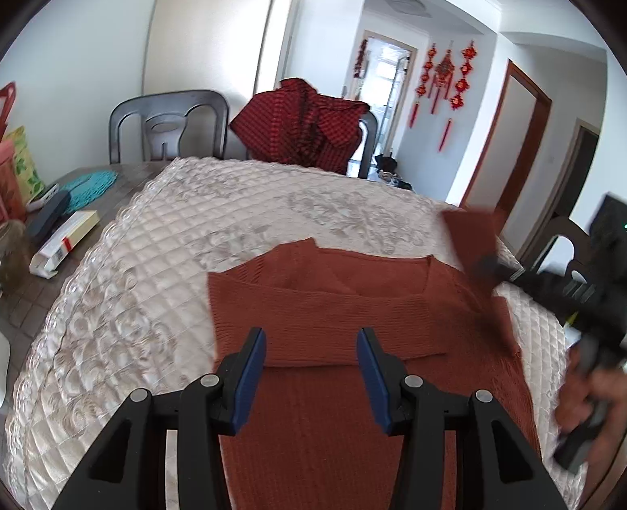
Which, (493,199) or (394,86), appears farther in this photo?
(394,86)

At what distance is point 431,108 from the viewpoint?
7.719 ft

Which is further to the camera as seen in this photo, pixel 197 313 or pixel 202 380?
pixel 197 313

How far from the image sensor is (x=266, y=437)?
13.5 centimetres

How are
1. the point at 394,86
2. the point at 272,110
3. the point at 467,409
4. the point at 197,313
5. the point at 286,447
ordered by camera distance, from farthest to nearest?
the point at 394,86, the point at 272,110, the point at 197,313, the point at 286,447, the point at 467,409

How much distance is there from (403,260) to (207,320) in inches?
10.32

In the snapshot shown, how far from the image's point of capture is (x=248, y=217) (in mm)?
362

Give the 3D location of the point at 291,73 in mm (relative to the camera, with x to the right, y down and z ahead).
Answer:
(-149, -1318, 1439)

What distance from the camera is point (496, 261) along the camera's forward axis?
167mm

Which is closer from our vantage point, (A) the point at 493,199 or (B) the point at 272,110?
(B) the point at 272,110

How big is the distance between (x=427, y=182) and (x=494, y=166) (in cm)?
85.3

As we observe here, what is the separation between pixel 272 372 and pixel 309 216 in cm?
26.8

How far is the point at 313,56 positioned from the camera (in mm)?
1366

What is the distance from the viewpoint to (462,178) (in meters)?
2.044

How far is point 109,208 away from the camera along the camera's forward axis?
0.323 m

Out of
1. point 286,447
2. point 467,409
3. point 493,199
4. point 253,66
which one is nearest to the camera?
point 467,409

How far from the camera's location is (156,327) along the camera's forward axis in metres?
0.190

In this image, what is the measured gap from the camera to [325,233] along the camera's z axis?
14.30 inches

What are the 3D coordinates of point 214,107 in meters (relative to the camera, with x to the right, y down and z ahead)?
(-0.284, -0.431, 0.586)

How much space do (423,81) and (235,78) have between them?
9.386ft

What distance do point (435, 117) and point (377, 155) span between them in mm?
1289

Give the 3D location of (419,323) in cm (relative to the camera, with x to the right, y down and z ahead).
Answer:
(11.6, 7.4, 24.7)

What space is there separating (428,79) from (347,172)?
280.6cm
